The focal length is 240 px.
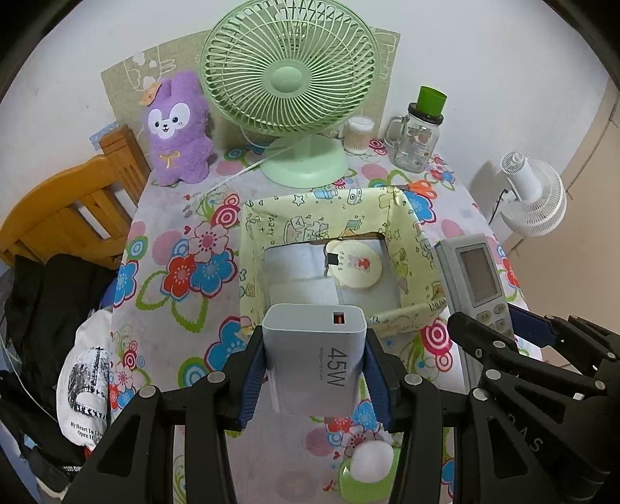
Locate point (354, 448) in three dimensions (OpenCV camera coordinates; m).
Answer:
(0.049, 0.205, 0.216)

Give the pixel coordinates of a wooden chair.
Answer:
(62, 216)

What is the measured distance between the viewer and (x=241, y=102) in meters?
0.22

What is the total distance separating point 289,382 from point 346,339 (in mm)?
37

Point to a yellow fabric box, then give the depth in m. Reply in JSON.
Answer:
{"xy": [271, 225], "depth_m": 0.285}

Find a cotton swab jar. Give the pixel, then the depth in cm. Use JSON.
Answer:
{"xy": [358, 133], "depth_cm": 41.8}

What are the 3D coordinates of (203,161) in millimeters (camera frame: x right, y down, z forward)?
(-207, -208, 384)

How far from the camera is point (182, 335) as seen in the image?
0.888 ft

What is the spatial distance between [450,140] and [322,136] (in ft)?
1.30

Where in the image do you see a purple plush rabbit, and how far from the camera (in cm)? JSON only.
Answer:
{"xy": [178, 131], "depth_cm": 31.5}

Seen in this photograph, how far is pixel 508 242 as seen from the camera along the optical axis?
41.33 inches

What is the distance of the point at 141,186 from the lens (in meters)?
0.42

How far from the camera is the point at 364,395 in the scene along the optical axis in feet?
0.81

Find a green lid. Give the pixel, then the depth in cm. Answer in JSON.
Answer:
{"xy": [431, 102], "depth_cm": 30.5}

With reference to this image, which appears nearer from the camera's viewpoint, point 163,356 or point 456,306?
point 456,306

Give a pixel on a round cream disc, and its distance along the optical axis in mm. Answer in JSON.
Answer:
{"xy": [355, 266], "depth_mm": 308}

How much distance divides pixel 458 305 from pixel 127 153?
584 millimetres

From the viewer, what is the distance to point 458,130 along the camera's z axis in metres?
0.50

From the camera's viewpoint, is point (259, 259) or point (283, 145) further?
point (283, 145)

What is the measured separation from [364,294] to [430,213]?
0.22m

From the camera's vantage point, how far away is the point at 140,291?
11.60 inches

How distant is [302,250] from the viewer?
0.33 m

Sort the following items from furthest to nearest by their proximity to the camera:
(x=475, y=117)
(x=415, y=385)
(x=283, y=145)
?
(x=475, y=117), (x=283, y=145), (x=415, y=385)
